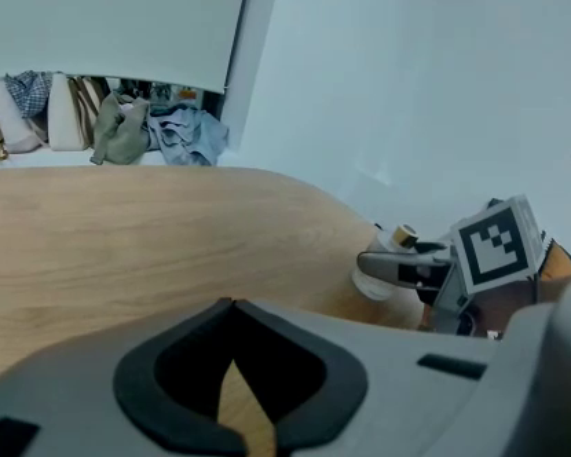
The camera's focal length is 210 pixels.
Along the viewing direction, how far away is the desk at pixel (x=68, y=252)? Report lengths in cm. 14.9 centimetres
What distance separates point (x=354, y=48) from the camera? Report lengths in cm. 82.0 centimetres
How far do you reckon point (x=354, y=48) is from the container at pixel (x=373, y=288)? Report lengths in cm. 112.2 centimetres
The container at pixel (x=373, y=288) is how far from the camera? Report lengths in cm. 27.3 centimetres
How far does the camera sit from point (x=209, y=209)? Report lengths in cm. 31.2 centimetres
